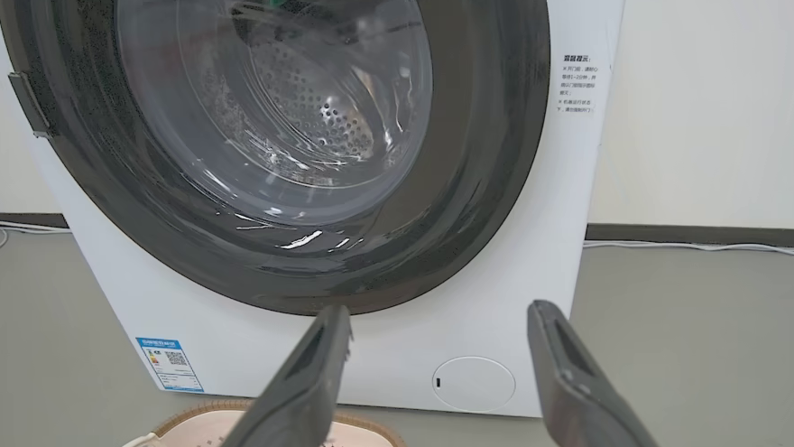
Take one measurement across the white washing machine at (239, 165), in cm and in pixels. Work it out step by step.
Physical size: about 61.9 cm
Edges: (38, 165), (595, 165)
Size in the image = 595 - 38 = 557 px
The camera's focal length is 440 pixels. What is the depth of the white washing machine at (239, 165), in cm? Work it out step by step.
Depth = focal length * physical size / size in the image = 440 * 61.9 / 557 = 48.9 cm
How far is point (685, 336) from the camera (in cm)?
85.8
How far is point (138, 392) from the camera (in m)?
0.775
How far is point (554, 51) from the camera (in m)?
0.385
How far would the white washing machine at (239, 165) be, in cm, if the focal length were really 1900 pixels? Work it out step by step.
Depth = focal length * physical size / size in the image = 1900 * 61.9 / 557 = 211.1 cm
